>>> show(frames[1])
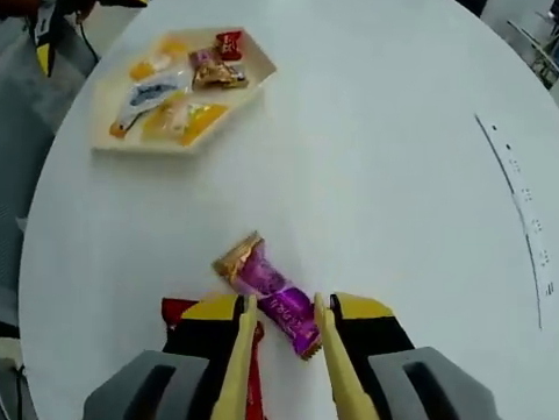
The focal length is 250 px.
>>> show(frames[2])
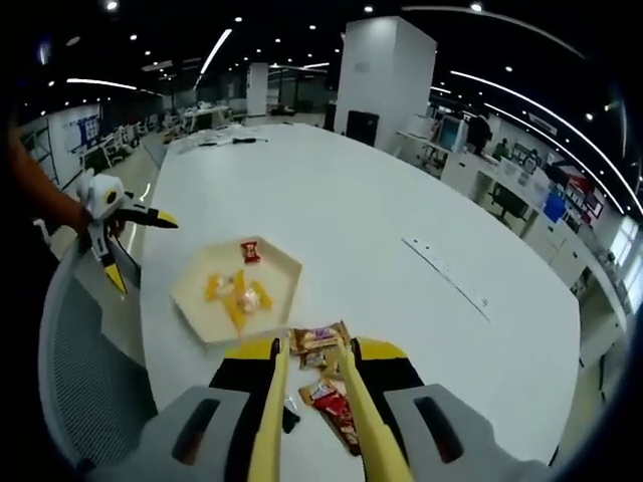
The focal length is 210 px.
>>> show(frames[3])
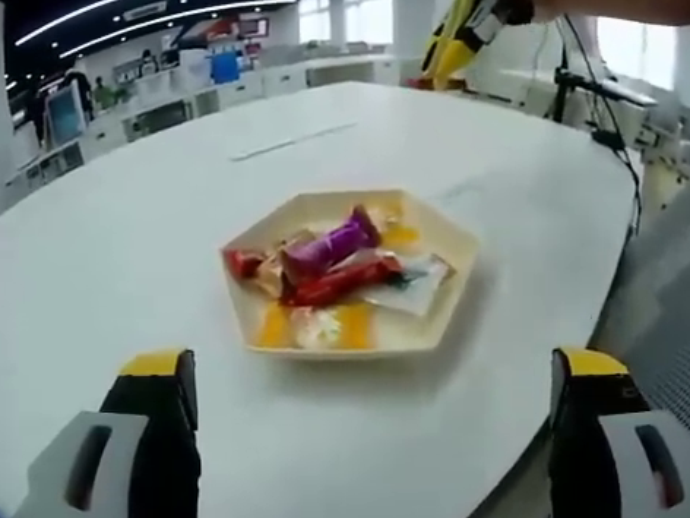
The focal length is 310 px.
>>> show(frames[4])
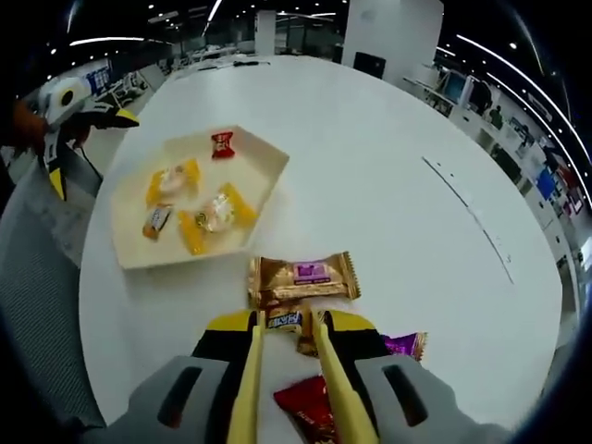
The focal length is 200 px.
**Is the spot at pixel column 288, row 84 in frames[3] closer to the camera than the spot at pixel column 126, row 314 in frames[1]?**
no

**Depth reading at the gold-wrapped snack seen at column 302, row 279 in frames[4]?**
0.138m

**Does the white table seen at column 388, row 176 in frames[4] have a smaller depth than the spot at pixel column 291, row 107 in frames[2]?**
yes

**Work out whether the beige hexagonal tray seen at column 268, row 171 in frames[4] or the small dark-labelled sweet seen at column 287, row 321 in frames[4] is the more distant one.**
the beige hexagonal tray

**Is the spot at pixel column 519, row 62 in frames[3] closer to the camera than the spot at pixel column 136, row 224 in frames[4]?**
no

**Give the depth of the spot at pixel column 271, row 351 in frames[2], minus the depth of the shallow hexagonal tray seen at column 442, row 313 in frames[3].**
-0.132m

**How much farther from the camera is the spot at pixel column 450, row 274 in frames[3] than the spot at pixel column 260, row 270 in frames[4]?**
0.109m

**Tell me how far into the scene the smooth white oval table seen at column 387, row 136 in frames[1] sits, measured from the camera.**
0.216m

